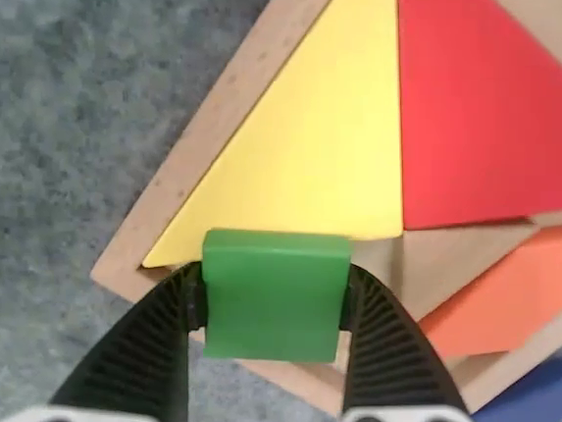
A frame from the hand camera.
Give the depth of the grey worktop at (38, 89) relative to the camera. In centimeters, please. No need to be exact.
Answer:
about 11 centimeters
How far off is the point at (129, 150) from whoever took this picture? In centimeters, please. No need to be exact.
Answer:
about 11 centimeters
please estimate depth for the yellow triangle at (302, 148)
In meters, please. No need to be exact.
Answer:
about 0.10 meters
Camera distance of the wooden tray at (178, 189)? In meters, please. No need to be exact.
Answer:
about 0.11 meters
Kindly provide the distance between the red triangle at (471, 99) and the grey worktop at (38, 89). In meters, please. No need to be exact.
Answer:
about 0.10 meters
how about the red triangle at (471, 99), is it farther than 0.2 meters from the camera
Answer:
no
